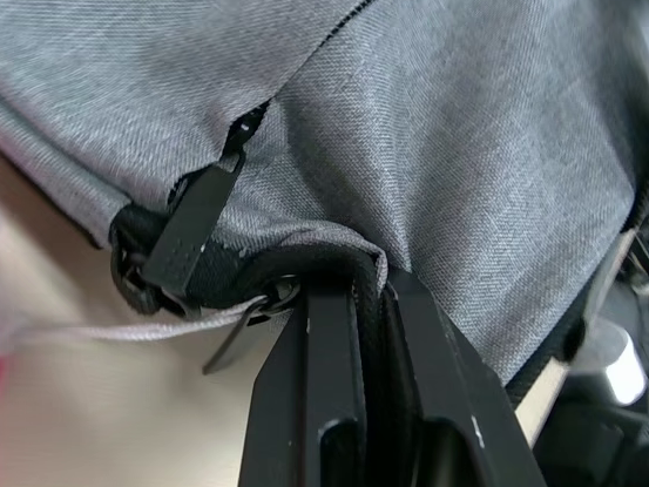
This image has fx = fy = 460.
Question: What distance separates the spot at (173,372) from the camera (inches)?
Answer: 5.4

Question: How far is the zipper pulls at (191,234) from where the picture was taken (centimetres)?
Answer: 8.2

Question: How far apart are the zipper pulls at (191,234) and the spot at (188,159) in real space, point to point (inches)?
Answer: 0.6

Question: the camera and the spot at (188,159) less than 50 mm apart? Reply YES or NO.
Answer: NO.

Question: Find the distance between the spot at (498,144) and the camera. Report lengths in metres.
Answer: 0.103

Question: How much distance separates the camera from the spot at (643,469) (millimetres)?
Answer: 303

